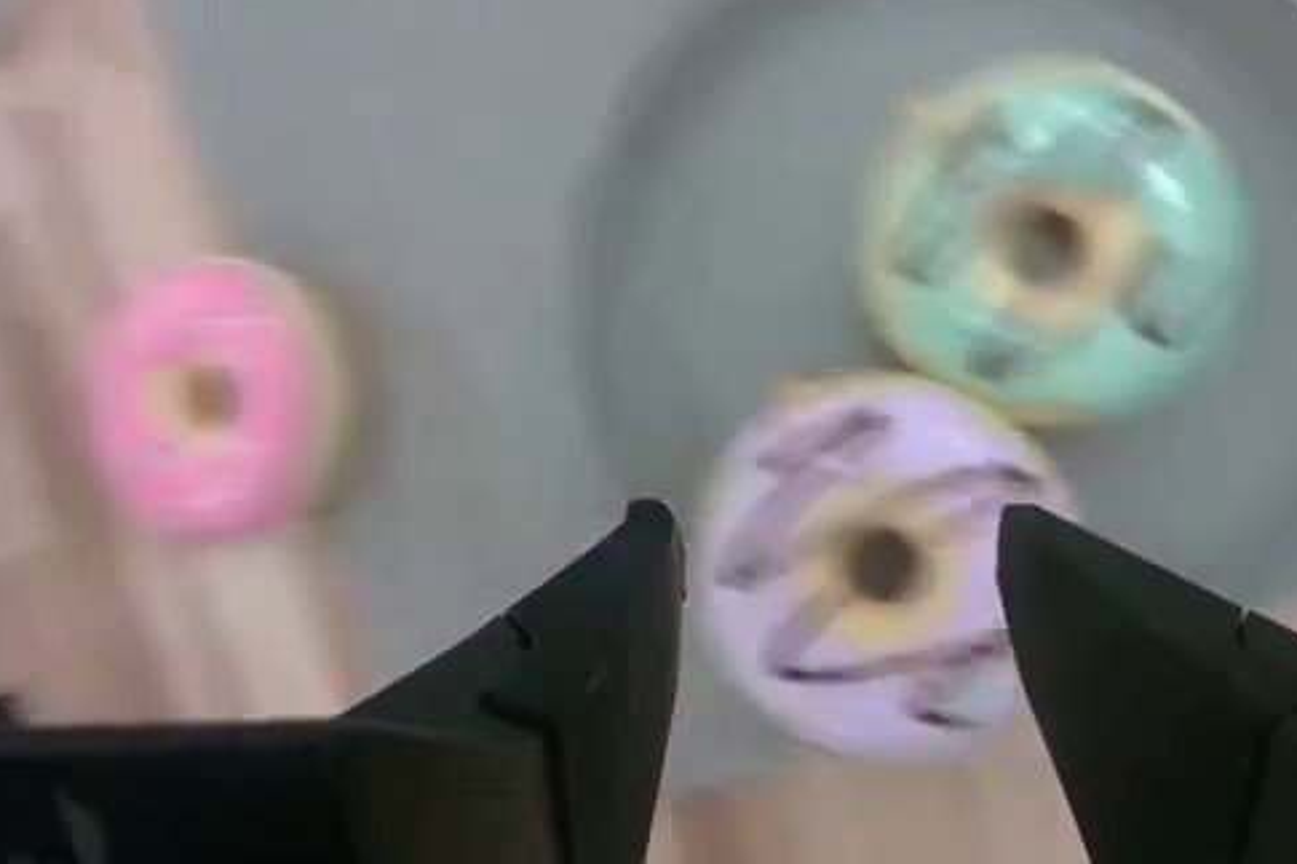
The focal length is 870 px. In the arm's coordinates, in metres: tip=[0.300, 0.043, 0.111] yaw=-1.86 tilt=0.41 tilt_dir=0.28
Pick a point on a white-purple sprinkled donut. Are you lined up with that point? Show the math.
White-purple sprinkled donut: pixel (878, 568)
Spot straight below the gripper: (891, 469)
Gap right in the image ≈ -0.002 m
Gap up in the image ≈ -0.020 m
Image right, in the arm's axes = (cos(yaw), sin(yaw)) = (cos(-1.86), sin(-1.86)) = (-0.285, -0.958)
Image up, in the arm's axes = (-sin(yaw), cos(yaw)) = (0.958, -0.285)
Move = gap right × image right + gap up × image up = -0.002 × (-0.285, -0.958) + (-0.020) × (0.958, -0.285) = (-0.019, 0.008) m
Target = tip + move = (0.300, 0.043) + (-0.019, 0.008) = (0.281, 0.051) m
Distance to move = √((-0.019)² + 0.008²) = 0.021 m
Lined up (within 0.02 m)? 0.021 ≥ 0.02, so no
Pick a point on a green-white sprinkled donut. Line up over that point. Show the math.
Green-white sprinkled donut: pixel (1052, 239)
Spot straight below the gripper: (891, 469)
Gap right in the image ≈ 0.034 m
Gap up in the image ≈ 0.051 m
Image right, in the arm's axes = (cos(yaw), sin(yaw)) = (cos(-1.86), sin(-1.86)) = (-0.285, -0.958)
Image up, in the arm's axes = (-sin(yaw), cos(yaw)) = (0.958, -0.285)
Move = gap right × image right + gap up × image up = 0.034 × (-0.285, -0.958) + 0.051 × (0.958, -0.285) = (0.039, -0.047) m
Target = tip + move = (0.300, 0.043) + (0.039, -0.047) = (0.339, -0.004) m
Distance to move = √(0.039² + (-0.047)²) = 0.061 m
Lined up to begin with (within 0.02 m)? 0.061 ≥ 0.02, so no
